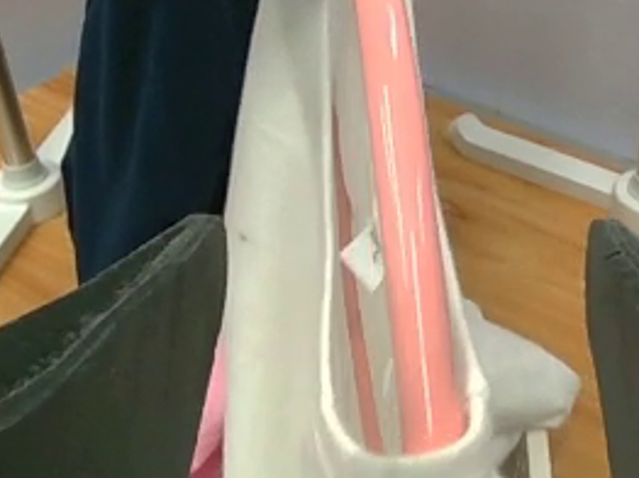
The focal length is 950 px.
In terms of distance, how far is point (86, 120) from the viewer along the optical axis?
0.427m

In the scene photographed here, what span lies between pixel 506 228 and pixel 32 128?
45.5 cm

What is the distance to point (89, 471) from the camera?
100mm

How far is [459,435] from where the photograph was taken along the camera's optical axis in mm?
162

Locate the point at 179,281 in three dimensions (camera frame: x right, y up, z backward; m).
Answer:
(-0.018, -0.005, -0.128)

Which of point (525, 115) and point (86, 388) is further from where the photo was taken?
point (525, 115)

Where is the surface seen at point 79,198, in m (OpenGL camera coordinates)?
(-0.106, 0.019, -0.443)

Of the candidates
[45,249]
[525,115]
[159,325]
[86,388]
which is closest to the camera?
[86,388]

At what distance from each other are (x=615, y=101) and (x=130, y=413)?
77.9cm

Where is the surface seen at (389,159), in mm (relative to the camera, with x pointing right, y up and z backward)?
(13, 15, -178)

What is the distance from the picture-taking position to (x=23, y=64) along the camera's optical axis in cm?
100.5

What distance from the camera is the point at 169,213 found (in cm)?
43.4

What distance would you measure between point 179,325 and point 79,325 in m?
0.026

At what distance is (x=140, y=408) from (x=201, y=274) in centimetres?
2.9

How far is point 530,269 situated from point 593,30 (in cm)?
23.5

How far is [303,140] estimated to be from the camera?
0.847ft

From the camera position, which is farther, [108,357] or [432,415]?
[432,415]

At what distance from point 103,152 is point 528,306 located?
0.372m

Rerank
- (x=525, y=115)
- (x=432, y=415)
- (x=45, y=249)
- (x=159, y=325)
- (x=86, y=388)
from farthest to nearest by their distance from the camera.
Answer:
(x=525, y=115) > (x=45, y=249) > (x=432, y=415) > (x=159, y=325) > (x=86, y=388)

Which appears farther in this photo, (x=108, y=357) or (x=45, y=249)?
(x=45, y=249)

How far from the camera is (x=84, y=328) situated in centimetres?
10.2

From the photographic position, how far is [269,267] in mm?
271

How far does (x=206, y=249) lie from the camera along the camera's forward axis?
0.142 meters
